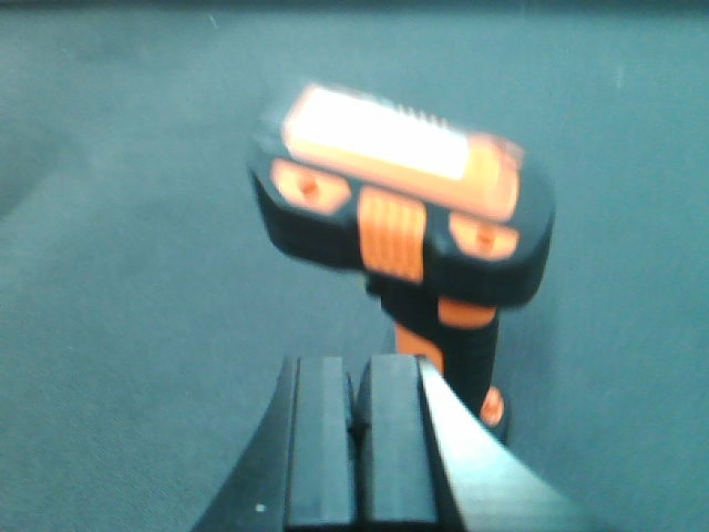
camera to the spot at (90, 509) distance pls

11.3 inches.

what is distance of the spot at (60, 429) to the camera

12.8 inches.

What's the 3D distance the spot at (94, 326) to the spot at (90, 509)?

5.3 inches.

I want to know how far the spot at (112, 349) is from the camera.

14.4 inches.

Please report the distance between the lens and the spot at (94, 326).

15.2 inches.

For this image, determine the depth of the spot at (237, 264).

16.2 inches.

Between the spot at (237, 264) and the spot at (60, 429), how far is it?

6.0 inches.

which one closer to camera, the spot at (143, 290) or the spot at (506, 343)?

The spot at (506, 343).

